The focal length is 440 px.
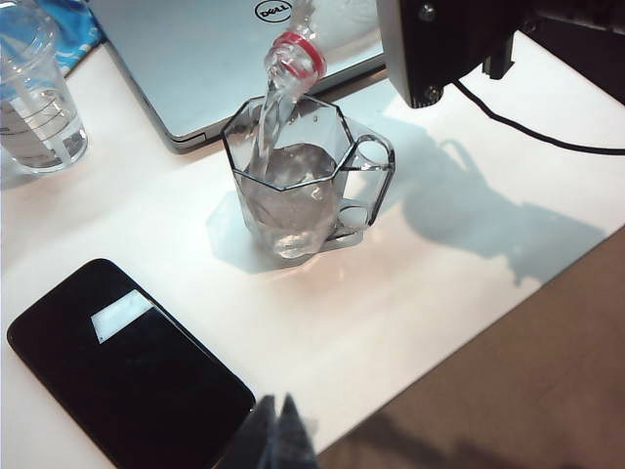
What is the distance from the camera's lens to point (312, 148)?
1.017 ft

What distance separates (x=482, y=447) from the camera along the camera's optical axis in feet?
3.353

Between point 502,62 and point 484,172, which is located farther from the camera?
point 484,172

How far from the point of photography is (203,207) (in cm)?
36.2

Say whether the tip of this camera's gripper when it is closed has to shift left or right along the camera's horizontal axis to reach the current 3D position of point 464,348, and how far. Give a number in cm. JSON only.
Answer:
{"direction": "right", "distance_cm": 10.9}

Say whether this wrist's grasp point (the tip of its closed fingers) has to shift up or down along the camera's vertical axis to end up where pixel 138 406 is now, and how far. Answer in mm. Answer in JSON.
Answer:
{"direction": "down", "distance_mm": 67}

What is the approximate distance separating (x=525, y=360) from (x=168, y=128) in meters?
1.079

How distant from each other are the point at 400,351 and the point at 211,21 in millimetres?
371

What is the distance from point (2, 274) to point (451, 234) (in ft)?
1.119

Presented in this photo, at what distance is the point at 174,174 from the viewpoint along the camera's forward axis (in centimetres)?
37.8

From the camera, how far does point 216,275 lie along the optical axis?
33.1cm

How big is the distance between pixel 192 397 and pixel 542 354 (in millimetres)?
1102

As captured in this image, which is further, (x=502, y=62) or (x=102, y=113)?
(x=102, y=113)

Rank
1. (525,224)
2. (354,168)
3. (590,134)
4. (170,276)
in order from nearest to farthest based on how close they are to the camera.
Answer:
(354,168)
(170,276)
(525,224)
(590,134)

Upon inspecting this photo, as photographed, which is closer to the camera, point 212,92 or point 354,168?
point 354,168

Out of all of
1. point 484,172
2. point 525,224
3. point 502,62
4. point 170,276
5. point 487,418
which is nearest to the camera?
point 502,62

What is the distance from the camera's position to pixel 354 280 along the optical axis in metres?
0.333

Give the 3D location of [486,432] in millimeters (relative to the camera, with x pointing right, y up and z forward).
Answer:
(387, -459, 1040)

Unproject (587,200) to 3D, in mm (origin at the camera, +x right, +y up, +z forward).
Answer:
(226, 30, 378)

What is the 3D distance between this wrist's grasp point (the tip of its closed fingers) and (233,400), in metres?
0.199

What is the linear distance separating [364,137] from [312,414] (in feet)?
0.585

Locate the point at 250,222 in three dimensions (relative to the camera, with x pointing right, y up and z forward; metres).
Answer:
(-0.049, 0.009, 0.308)

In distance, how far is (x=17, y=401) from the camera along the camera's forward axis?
281mm

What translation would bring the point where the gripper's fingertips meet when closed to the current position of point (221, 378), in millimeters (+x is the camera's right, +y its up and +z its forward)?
(-54, -53, 189)

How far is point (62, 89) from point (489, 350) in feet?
3.618

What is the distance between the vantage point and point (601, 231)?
36.3cm

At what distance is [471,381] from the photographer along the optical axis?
1.102 meters
